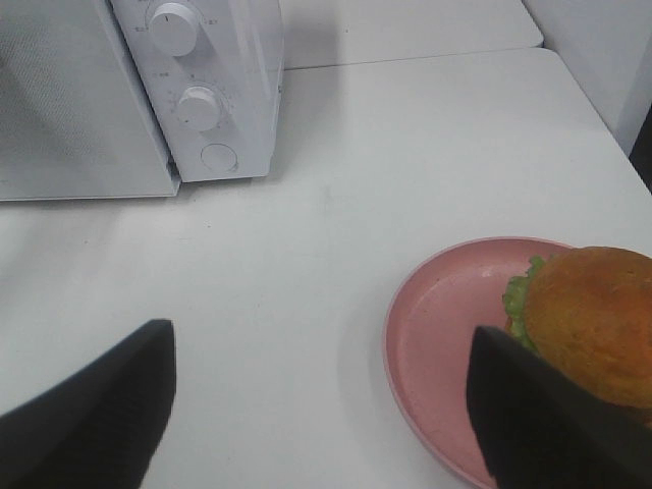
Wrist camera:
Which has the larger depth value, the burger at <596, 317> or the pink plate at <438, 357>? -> the pink plate
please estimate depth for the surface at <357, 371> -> around 15.3 in
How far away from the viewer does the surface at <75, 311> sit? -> around 17.9 in
